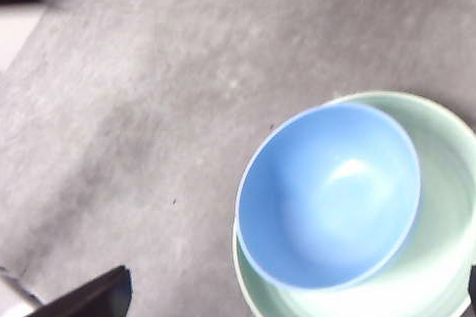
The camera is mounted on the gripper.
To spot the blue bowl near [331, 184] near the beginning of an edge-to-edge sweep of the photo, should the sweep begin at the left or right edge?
right
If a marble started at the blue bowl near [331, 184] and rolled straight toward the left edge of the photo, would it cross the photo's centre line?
yes
